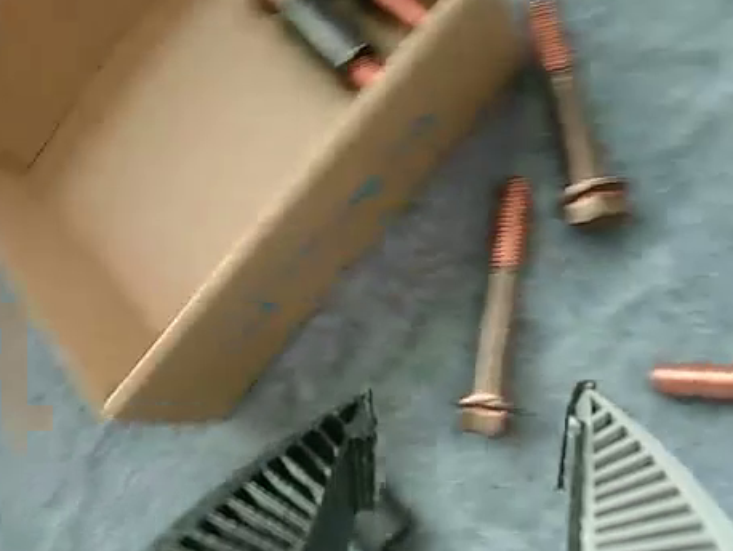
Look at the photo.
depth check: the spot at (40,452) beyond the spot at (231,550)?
yes
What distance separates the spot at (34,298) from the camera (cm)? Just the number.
22.4
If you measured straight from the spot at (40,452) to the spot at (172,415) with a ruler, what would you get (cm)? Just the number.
9.1
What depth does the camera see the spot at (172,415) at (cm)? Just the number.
21.9
